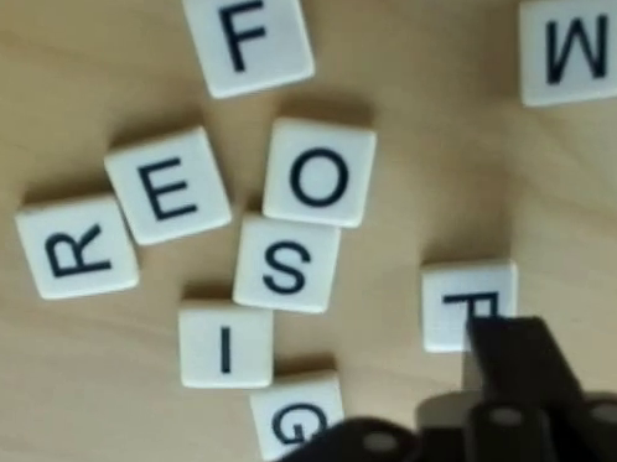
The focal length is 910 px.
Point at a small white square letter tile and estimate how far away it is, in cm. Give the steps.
Position in the image: (162, 171)
Opposite edges: (119, 202), (218, 174)
Size in the image = √((218 - 119)² + (202 - 174)²) = 103 px
Physical size ≈ 1.9 cm
Depth = focal length · physical size / size in the image = 910 · 1.9 / 103 = 16.8 cm
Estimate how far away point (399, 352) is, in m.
0.191
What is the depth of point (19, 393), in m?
0.188
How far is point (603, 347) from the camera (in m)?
0.195
